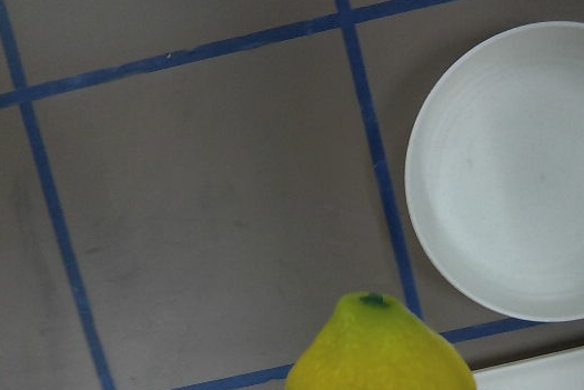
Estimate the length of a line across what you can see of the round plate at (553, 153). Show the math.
True size ≈ 19.7 cm
Edge pixels: (551, 22), (551, 320)
Size in the image = 320 - 22 = 298 px
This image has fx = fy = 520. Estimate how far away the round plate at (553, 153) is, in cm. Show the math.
Distance from the camera = focal length × true size / size in the image = 520 × 19.7 / 298 = 34.4 cm
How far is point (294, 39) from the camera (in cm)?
35.9
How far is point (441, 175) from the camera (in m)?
0.362
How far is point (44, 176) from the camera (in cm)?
37.2
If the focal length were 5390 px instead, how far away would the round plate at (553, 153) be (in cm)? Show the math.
Distance from the camera = focal length × true size / size in the image = 5390 × 19.7 / 298 = 356.3 cm
